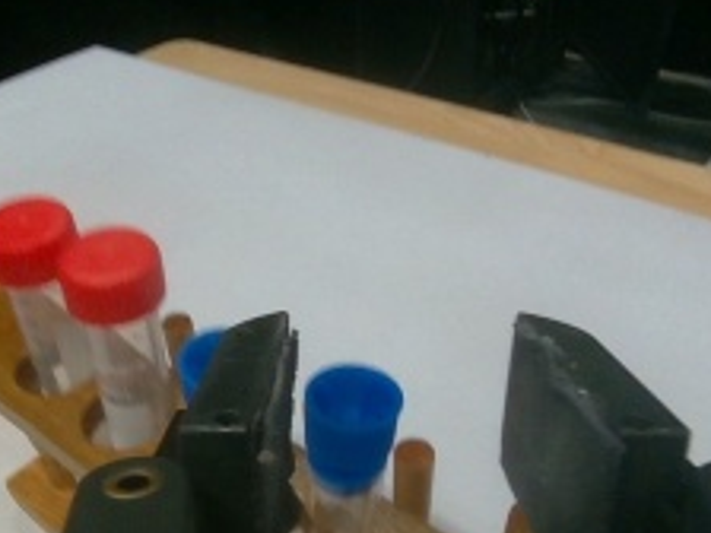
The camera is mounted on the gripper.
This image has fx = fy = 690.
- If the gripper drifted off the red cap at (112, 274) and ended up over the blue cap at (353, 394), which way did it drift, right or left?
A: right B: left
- A: right
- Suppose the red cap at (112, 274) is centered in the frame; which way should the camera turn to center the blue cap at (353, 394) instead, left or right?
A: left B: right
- B: right
